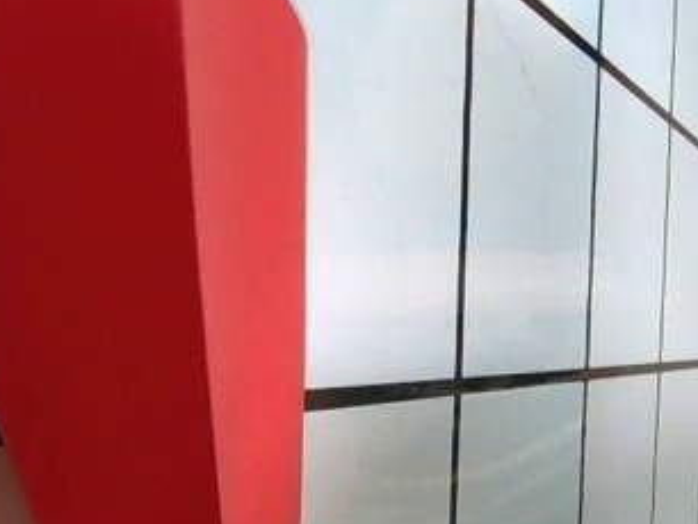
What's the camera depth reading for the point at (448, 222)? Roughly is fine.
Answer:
8 inches
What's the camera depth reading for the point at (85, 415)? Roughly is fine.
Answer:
4 inches
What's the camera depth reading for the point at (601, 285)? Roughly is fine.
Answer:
12 inches
